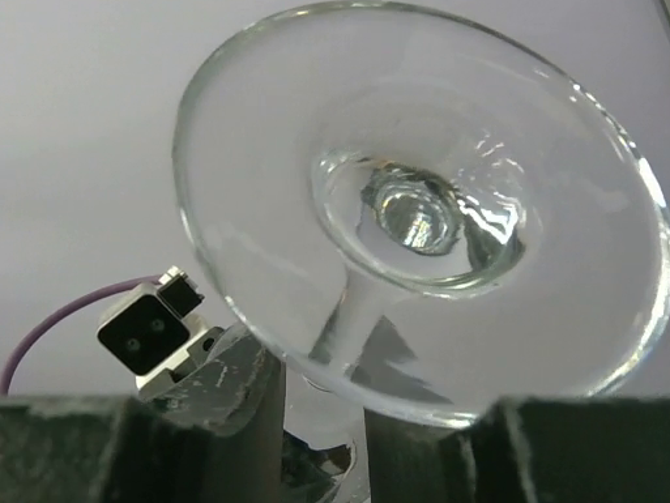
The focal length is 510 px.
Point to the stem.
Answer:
(355, 320)

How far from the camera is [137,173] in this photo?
0.610 meters

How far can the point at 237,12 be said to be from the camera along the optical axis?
1.835 ft

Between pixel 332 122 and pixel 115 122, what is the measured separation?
1.856 ft

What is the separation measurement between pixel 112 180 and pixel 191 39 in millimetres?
190

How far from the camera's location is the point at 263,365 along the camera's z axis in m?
0.095

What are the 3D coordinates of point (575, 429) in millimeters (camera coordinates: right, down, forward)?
(16, 12, 33)

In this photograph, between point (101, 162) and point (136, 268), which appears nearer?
point (101, 162)

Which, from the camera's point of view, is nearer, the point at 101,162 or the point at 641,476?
the point at 641,476

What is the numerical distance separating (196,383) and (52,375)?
2.365ft

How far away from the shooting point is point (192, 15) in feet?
1.828

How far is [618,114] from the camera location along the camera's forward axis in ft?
2.065

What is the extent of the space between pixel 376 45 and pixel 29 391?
0.773 meters

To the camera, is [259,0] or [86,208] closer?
[259,0]

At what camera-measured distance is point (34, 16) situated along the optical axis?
0.545 m

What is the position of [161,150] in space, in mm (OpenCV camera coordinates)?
(-206, -119, 603)

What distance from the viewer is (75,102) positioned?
577mm

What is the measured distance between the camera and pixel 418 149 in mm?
100
